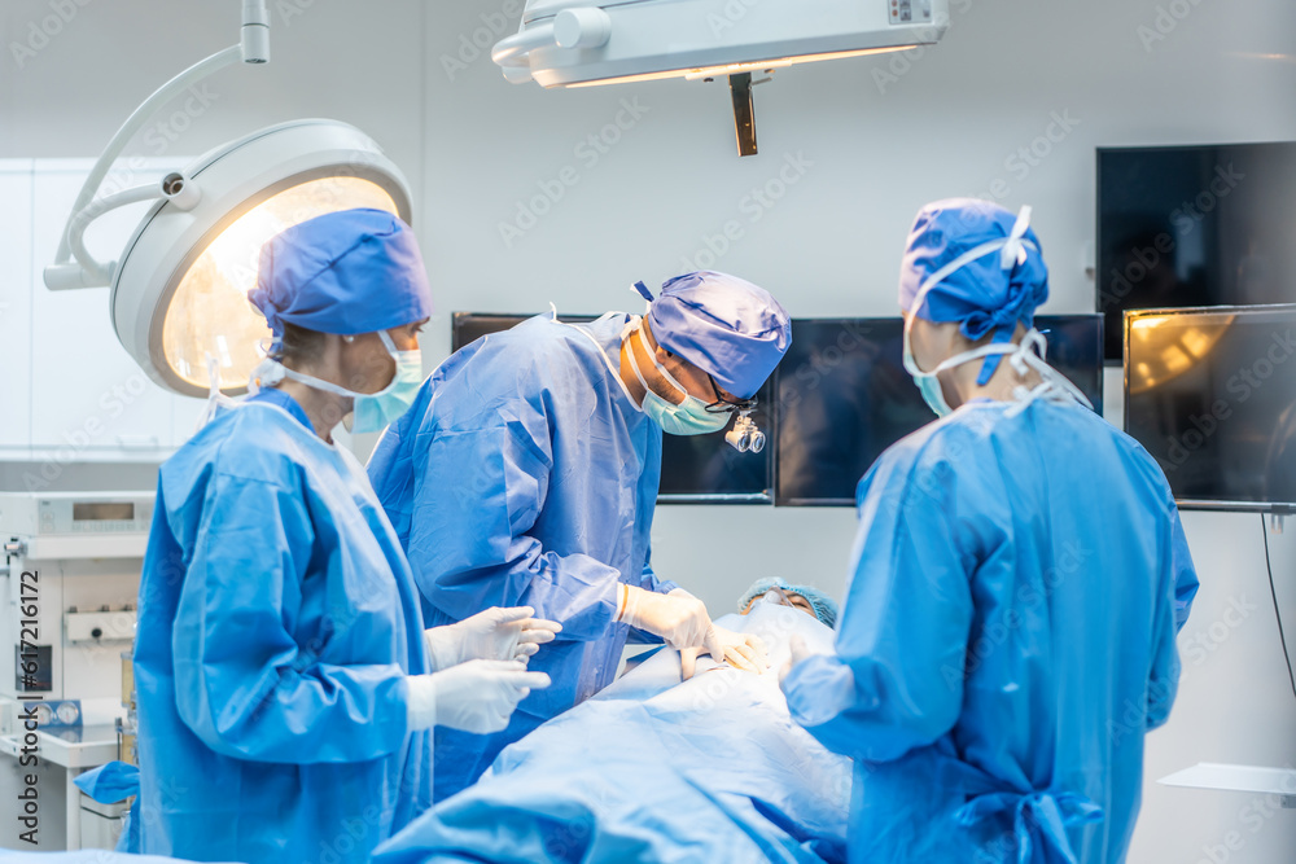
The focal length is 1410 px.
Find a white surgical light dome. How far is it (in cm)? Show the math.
Pixel: (228, 241)
Edge pixels: (132, 355), (350, 127)
Apparent size = √((350 − 132)² + (355 − 127)²) = 315 px
Physical size ≈ 49.2 cm
Depth = focal length × physical size / apparent size = 1410 × 49.2 / 315 = 220.2 cm
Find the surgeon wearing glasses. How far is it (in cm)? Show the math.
Pixel: (572, 482)
Edge pixels: (436, 797), (700, 272)
Apparent size = √((700 − 436)² + (797 − 272)²) = 588 px
Physical size ≈ 99.6 cm
Depth = focal length × physical size / apparent size = 1410 × 99.6 / 588 = 238.8 cm
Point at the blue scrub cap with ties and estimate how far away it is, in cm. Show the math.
Pixel: (342, 275)
Edge pixels: (248, 292), (424, 268)
Apparent size = √((424 − 248)² + (292 − 268)²) = 178 px
Physical size ≈ 24.5 cm
Depth = focal length × physical size / apparent size = 1410 × 24.5 / 178 = 194.1 cm
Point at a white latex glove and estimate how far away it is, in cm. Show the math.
Pixel: (471, 696)
Edge pixels: (408, 707), (548, 680)
Apparent size = √((548 − 408)² + (707 − 680)²) = 143 px
Physical size ≈ 20.0 cm
Depth = focal length × physical size / apparent size = 1410 × 20.0 / 143 = 197.2 cm
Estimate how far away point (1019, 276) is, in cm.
183.3
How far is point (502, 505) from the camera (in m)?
2.227
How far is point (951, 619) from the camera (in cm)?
172.2
